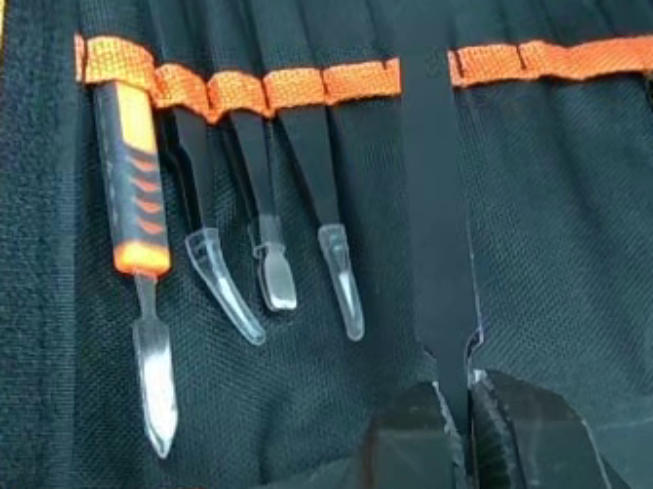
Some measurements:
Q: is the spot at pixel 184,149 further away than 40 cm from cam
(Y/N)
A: N.
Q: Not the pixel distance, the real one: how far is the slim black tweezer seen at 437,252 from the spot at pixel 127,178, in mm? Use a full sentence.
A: Between the slim black tweezer seen at 437,252 and the spot at pixel 127,178, the distance is 68 mm.
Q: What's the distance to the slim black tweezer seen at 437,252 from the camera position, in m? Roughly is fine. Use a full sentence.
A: Looking through the camera, the slim black tweezer seen at 437,252 is about 0.12 m away.
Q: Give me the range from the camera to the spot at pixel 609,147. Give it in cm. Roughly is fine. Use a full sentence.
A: From where the picture was taken, the spot at pixel 609,147 is about 18 cm away.
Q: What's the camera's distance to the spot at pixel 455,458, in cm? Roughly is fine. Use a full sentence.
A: The spot at pixel 455,458 appears at a camera distance of 7 cm.
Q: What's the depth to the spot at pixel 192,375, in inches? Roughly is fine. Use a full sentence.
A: In camera coordinates, the spot at pixel 192,375 has a depth of 6 in.
